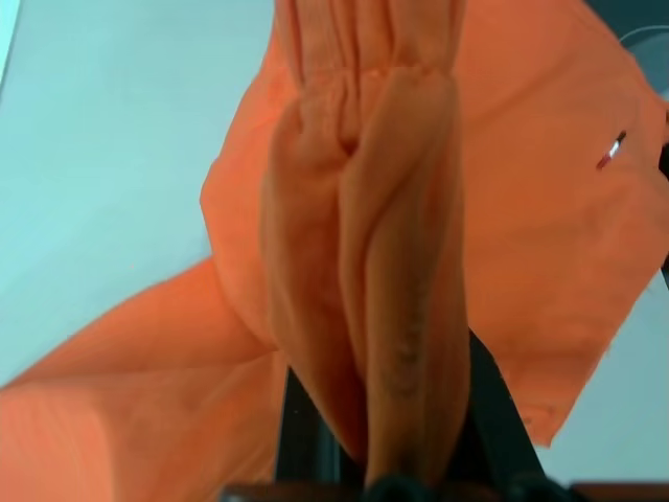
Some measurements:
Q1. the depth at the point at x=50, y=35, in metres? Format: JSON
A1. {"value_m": 0.287}

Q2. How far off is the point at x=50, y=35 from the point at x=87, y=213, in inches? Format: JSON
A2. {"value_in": 5.9}

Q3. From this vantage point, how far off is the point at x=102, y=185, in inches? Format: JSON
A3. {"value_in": 9.5}

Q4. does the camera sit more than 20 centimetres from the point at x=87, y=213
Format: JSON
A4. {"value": true}

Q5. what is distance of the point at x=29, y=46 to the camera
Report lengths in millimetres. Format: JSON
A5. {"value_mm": 284}

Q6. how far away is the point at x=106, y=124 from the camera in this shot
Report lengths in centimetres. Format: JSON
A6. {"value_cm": 25.6}

